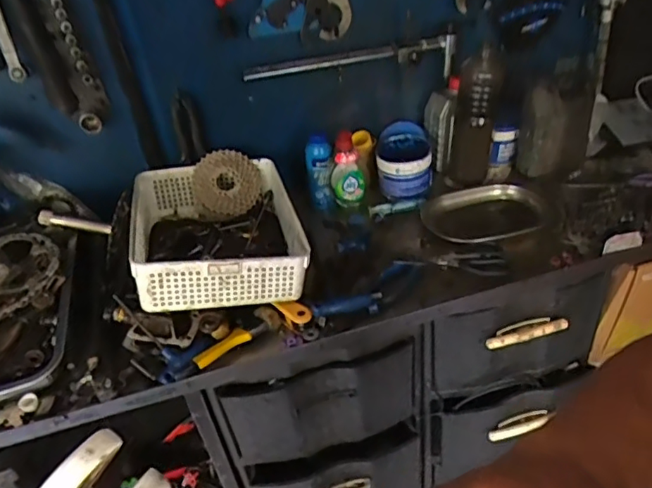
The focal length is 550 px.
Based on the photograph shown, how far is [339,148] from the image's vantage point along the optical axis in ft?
3.20

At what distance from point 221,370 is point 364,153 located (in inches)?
19.20

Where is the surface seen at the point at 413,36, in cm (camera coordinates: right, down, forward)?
(15.8, -37.4, 99.3)

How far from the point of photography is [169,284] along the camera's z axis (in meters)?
0.74

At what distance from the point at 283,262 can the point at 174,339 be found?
0.621 feet

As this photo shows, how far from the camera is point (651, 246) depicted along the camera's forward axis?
86.8 centimetres

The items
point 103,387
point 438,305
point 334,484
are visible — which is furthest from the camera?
point 334,484

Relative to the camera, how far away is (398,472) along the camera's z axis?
0.97 meters

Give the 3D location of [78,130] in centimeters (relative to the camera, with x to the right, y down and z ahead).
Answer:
(-40.6, -18.7, 90.7)

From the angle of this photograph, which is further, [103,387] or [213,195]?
[213,195]

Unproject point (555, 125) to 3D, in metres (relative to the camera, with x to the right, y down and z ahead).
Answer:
(0.413, -0.213, 0.991)

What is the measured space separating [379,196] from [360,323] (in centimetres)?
31.4

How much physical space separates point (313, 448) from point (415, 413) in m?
0.18

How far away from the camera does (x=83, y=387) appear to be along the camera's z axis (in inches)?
29.46

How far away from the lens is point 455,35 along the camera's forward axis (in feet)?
3.24

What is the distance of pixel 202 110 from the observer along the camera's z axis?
37.34 inches

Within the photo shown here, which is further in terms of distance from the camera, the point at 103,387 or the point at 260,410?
the point at 260,410

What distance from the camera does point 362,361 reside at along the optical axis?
2.696 feet

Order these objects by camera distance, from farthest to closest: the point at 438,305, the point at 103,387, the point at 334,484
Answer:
the point at 334,484 → the point at 438,305 → the point at 103,387

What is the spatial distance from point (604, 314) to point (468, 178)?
1.161 feet

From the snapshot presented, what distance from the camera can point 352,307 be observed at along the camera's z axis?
2.605 ft

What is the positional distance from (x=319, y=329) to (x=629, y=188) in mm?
617

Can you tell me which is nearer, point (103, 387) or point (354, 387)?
point (103, 387)
